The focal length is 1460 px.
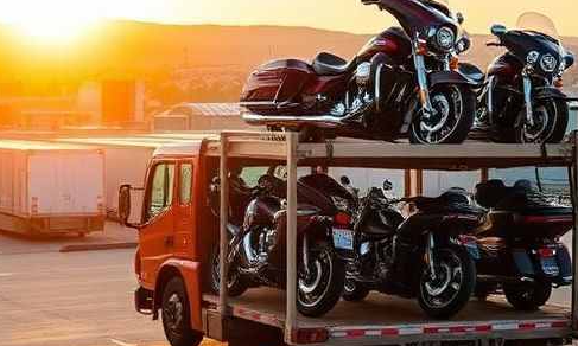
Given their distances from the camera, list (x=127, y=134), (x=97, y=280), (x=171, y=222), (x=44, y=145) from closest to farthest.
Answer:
(x=171, y=222), (x=97, y=280), (x=44, y=145), (x=127, y=134)

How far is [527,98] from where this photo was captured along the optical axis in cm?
1484

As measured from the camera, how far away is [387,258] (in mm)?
14308

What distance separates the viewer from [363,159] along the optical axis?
13.8m

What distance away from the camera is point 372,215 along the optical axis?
47.2 ft

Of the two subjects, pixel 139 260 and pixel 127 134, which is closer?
pixel 139 260

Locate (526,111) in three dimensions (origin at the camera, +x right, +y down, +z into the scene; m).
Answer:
(2.42, -0.62, 14.90)

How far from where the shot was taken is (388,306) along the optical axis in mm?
14872

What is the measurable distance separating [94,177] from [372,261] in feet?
72.4

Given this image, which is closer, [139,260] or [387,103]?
[387,103]

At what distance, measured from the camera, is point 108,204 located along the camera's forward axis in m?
41.7

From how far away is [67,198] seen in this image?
35.5 m

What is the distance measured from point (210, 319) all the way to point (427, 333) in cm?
277

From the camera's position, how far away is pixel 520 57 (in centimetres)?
1516

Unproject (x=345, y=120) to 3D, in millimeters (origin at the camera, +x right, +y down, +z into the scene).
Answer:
(577, -535, 14761)

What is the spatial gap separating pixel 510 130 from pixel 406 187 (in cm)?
194

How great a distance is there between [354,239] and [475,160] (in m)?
1.41

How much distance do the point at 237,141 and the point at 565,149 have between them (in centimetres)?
315

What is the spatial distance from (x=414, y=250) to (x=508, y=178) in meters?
35.9

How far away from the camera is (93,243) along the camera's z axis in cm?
3382

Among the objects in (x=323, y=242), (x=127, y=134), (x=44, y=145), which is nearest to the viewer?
(x=323, y=242)

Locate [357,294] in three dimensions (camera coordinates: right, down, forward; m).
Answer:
(0.71, 1.26, 15.07)
